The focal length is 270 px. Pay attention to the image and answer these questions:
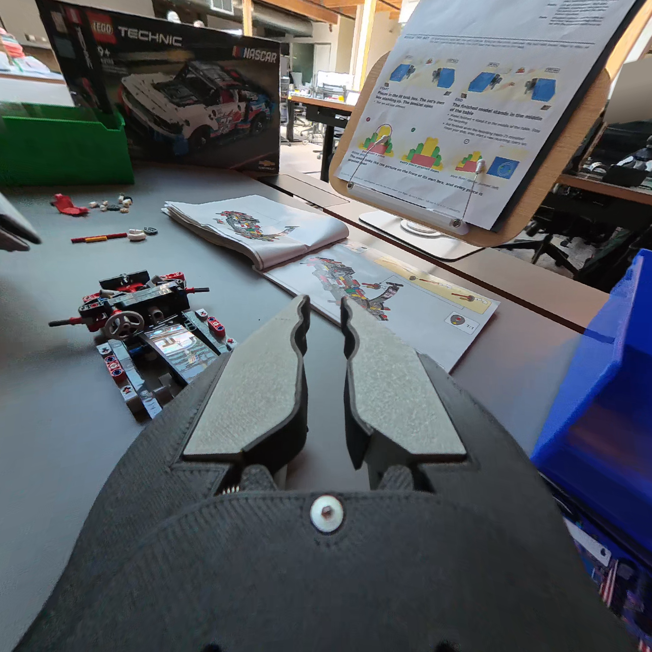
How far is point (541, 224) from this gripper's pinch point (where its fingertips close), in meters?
2.427

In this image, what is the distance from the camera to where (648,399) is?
0.268 metres

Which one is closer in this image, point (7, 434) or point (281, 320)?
point (281, 320)

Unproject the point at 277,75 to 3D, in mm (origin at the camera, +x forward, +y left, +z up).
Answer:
(641, 114, 588)

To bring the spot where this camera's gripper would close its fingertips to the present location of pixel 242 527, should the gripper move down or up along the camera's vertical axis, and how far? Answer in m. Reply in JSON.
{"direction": "down", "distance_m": 0.049}

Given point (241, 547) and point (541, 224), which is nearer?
point (241, 547)

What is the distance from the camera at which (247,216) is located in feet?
1.559

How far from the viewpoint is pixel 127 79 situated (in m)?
0.605

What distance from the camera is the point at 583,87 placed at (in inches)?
12.98

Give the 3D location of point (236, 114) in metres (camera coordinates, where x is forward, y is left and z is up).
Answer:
(0.679, 0.221, 0.525)

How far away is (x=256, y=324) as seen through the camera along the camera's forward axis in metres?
0.287

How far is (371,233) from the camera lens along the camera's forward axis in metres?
0.524

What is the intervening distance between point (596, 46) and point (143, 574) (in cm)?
58.4

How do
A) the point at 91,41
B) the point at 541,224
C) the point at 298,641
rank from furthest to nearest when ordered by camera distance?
the point at 541,224 > the point at 91,41 > the point at 298,641

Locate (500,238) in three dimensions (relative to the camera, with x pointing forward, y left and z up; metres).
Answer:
(0.374, -0.239, 0.120)

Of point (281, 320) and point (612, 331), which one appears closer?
point (281, 320)

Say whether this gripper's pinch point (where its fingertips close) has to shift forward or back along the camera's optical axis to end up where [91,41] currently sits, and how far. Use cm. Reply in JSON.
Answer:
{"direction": "forward", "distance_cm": 40.4}

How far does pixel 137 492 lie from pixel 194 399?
0.025 meters

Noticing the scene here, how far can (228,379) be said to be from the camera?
0.084 meters

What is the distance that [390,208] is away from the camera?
44.3cm

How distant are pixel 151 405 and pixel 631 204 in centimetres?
185.4

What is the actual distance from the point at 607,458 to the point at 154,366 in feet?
1.020

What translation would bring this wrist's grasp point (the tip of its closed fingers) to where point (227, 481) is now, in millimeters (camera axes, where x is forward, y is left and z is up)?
(-93, 21, -48)

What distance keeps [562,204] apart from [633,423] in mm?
1581

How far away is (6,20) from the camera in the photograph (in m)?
4.382

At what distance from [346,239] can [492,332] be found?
0.897ft

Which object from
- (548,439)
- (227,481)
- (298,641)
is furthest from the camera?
(548,439)
